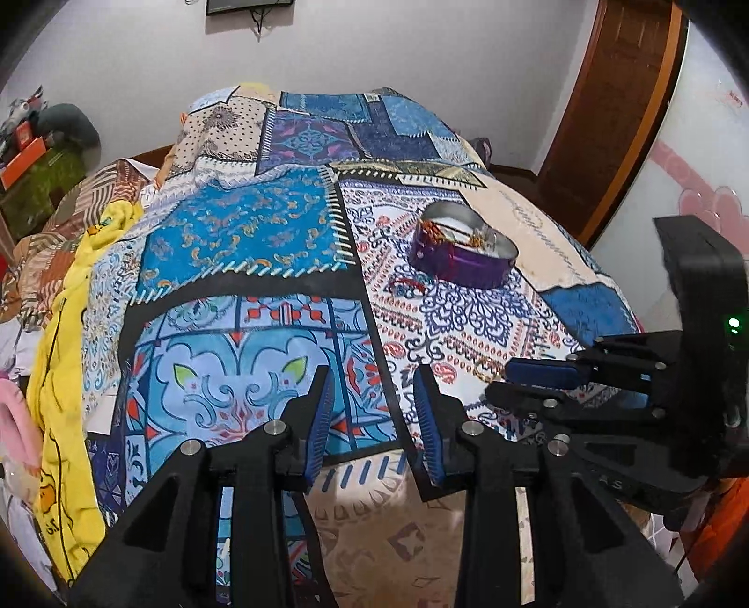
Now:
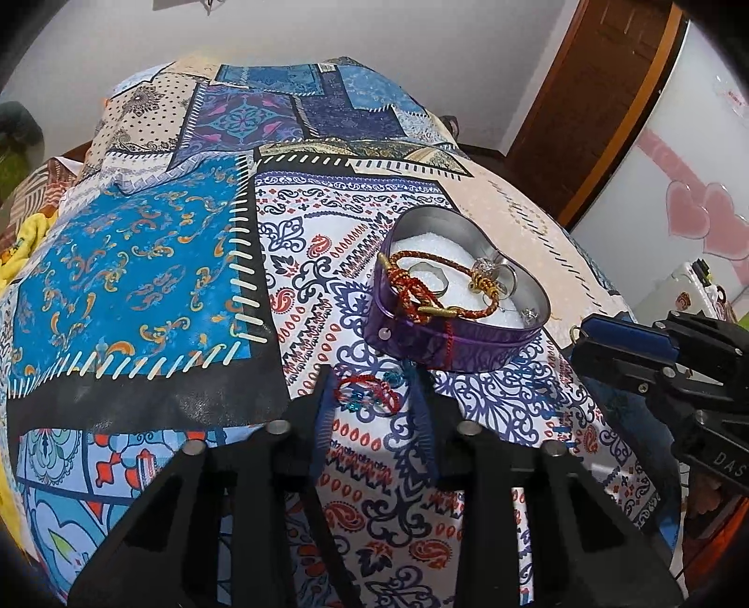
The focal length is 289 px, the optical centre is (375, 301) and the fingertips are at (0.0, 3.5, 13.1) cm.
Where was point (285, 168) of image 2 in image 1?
[357, 178]
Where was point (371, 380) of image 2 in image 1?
[412, 281]
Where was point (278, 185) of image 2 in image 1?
[354, 188]
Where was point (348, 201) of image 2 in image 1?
[398, 200]
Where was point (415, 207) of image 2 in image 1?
[439, 201]
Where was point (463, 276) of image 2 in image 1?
[465, 237]
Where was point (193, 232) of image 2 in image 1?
[299, 212]
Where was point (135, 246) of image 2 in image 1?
[260, 215]
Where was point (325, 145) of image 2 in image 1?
[379, 164]
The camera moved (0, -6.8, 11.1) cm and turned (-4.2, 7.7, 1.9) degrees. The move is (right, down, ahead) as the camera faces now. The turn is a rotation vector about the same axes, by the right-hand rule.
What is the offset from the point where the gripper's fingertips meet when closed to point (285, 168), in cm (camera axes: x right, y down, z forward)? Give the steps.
Match in image 1: (357, 178)
Lens distortion: too large to triangulate
Depth ≈ 20.3 cm
Right of the camera ≈ -7.1 cm
Down from the camera ≈ -10.5 cm
Offset = (right, down, depth) - fingertips = (-7.1, -10.5, 20.3) - (0.0, 3.5, 13.1) = (-7.1, -14.0, 7.2) cm
Would the fingertips close on that exact spot? no
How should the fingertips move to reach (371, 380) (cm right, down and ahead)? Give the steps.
Match in image 1: (412, 281)
Lens distortion: small
Without the rotation = (412, 281) rotated by (4.2, -7.7, -1.9) degrees = (372, 259)
Disparity in y = 259 - 380 = -121 px
Pixels from centre = 259 - 301 = -42 px
Depth = (focal length · move down - pixels from centre · move ahead) / disparity = (289 · (-6.8) - (-42) · 11.1) / (-121) = (-1965.2 - (-466.2)) / (-121) = -1499 / (-121) = 12.4 cm
Right of the camera = (x - centre x) · depth / focal length = (371 - 375) · 12.4 / 289 = -0.2 cm
Down from the camera = (y - centre y) · depth / focal length = (380 - 301) · 12.4 / 289 = 3.4 cm
Offset = (right, down, depth) - fingertips = (-0.2, 3.4, 12.4) - (0.0, 3.5, 13.1) = (-0.2, -0.1, -0.7) cm
Would the fingertips close on that exact spot? yes
